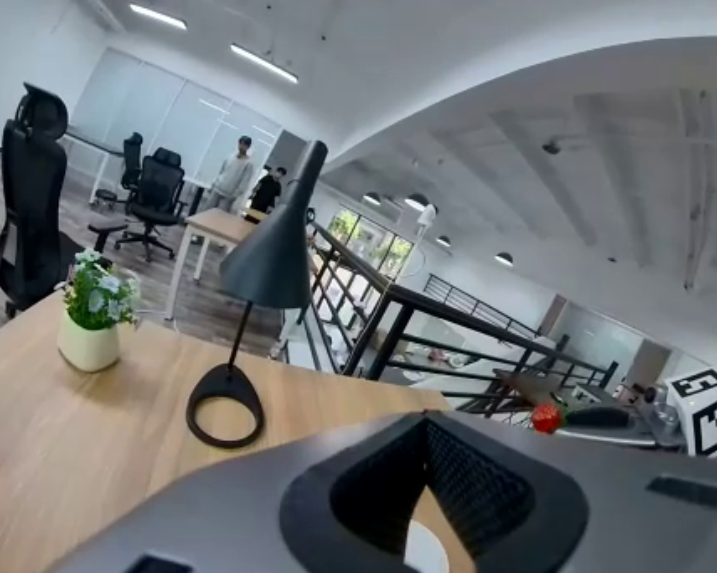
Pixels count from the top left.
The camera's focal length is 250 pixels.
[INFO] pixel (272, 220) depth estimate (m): 0.38
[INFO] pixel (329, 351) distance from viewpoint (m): 1.59
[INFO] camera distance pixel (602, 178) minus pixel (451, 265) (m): -4.68
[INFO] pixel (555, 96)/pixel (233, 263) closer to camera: pixel (233, 263)
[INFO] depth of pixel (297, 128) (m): 4.53
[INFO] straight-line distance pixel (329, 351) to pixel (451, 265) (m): 6.04
